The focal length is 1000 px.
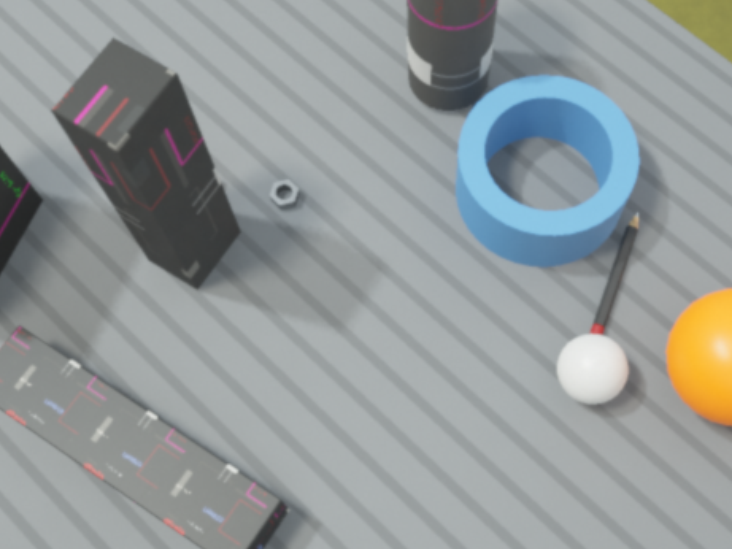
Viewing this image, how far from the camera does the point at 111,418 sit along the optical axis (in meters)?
0.554

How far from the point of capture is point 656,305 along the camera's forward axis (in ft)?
1.976

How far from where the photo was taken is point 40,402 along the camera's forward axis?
55.9 centimetres

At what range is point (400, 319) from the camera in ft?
1.991

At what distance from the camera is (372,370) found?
59.6 cm

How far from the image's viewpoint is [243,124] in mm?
663

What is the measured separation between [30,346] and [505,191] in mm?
299

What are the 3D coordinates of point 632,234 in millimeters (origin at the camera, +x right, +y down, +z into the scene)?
(164, -25, 613)

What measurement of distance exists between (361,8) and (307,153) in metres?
0.116

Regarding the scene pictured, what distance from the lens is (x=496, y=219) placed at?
57.8 cm

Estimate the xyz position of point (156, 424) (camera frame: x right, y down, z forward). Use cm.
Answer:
(-11.4, 8.2, 55.1)

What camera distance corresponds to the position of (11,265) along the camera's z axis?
24.92 inches

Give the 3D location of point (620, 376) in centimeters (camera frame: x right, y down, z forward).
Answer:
(14.2, 5.7, 55.3)

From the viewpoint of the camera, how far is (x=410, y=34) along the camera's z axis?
1.986 ft

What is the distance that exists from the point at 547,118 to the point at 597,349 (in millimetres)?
159
